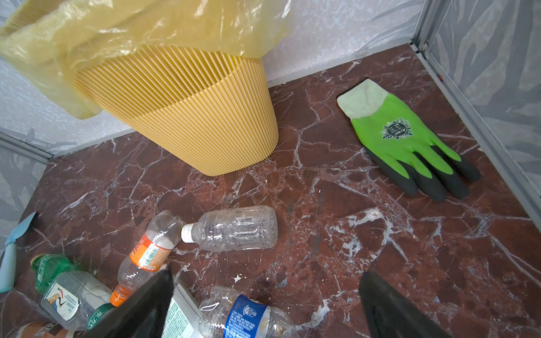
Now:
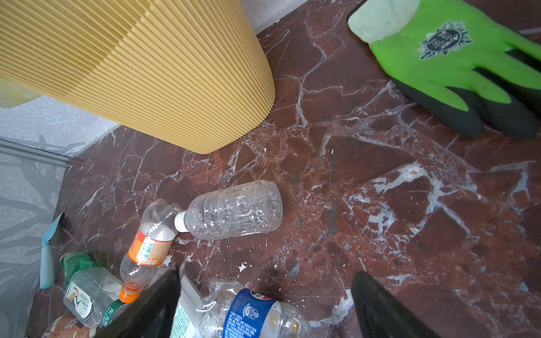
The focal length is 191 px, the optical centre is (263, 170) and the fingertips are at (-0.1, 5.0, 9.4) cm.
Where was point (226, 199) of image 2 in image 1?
[236, 217]
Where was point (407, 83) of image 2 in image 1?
[373, 152]
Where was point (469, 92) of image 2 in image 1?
[410, 166]
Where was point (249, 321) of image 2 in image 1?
[248, 318]
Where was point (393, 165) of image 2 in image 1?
[361, 207]
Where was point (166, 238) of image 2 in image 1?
[169, 247]
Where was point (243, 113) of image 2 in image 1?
[251, 149]
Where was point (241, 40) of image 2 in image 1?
[258, 96]
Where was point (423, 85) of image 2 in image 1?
[383, 155]
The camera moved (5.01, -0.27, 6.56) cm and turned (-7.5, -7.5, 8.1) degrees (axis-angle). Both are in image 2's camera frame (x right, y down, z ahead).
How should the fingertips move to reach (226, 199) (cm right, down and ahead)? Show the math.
Same point in image 1: (236, 217)
Lens distortion: small
Corrected for the turn = (236, 217) rotated by (7.5, 7.5, -8.1) degrees = (266, 192)
Disparity in x = 266 - 226 = 40 px
Pixels from centre = 266 - 263 = 3 px
Depth = (focal length · move right - pixels from centre · move ahead) / disparity = (191 · 5.01 - 3 · 6.56) / 40 = (956.91 - 19.68) / 40 = 937.23 / 40 = 23.4 cm
Right of the camera ≈ -4.6 cm
Down from the camera ≈ 3.4 cm
From the fingertips = (right, down, depth) - fingertips = (-4.6, 3.4, 23.4) - (-0.1, 5.0, 9.4) = (-4.5, -1.6, 14.0) cm
Between the fingers? no
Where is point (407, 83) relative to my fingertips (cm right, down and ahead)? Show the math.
Same point in image 1: (373, 152)
Lens distortion: small, but non-square pixels can throw off triangulation
Estimated depth ≈ 21.9 cm
Right of the camera ≈ 16.6 cm
Down from the camera ≈ -9.4 cm
From the fingertips = (right, down, depth) - fingertips = (16.6, -9.4, 21.9) - (-0.1, 5.0, 9.4) = (16.7, -14.4, 12.5) cm
Between the fingers? no
